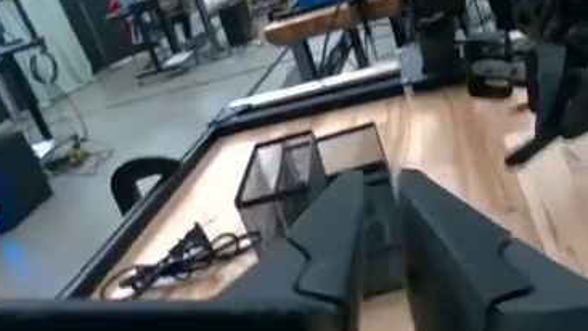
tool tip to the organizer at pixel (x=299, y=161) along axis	275 mm
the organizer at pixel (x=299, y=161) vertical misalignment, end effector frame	Down 125 mm
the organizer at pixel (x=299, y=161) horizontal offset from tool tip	Left 44 mm
